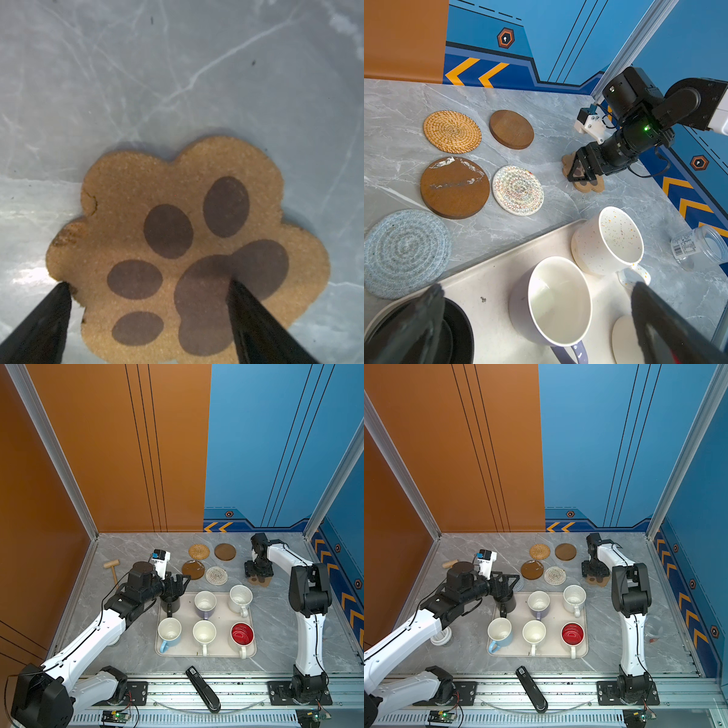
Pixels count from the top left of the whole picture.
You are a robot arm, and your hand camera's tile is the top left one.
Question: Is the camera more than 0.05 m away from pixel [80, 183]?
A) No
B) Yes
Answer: B

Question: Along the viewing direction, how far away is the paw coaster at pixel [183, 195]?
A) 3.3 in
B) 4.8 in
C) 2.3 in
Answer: A

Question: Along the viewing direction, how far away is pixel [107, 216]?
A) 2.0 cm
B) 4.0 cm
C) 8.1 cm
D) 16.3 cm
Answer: C

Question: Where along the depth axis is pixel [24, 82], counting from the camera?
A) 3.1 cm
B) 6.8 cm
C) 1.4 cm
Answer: B

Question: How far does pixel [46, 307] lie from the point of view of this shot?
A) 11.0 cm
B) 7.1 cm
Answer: B

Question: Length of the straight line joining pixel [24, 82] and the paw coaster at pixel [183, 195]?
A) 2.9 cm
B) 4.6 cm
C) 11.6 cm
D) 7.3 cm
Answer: D

